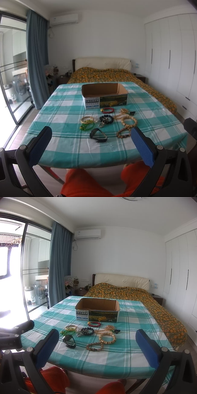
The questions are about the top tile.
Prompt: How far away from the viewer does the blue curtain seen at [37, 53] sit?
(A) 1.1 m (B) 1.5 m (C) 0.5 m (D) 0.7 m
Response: B

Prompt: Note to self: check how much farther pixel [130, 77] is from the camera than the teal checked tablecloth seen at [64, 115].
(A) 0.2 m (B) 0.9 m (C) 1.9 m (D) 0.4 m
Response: C

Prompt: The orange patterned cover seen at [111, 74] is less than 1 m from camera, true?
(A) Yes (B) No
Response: B

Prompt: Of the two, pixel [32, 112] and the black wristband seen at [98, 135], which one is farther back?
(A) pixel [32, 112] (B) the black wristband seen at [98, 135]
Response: A

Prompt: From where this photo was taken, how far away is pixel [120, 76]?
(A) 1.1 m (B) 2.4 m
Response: B

